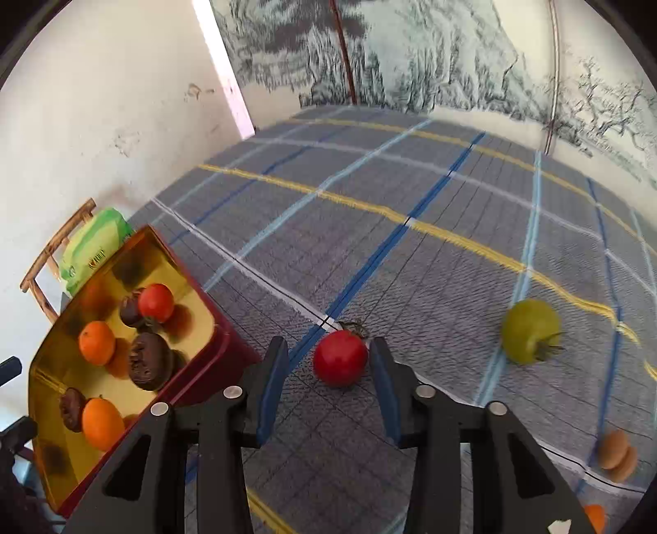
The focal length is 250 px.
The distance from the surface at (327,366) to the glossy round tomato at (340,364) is 0.006 m.
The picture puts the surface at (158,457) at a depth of 0.043 m.
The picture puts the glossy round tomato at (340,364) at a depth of 0.114 m.
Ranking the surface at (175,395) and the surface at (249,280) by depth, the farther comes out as the surface at (249,280).
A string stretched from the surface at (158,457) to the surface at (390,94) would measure 0.690 m.
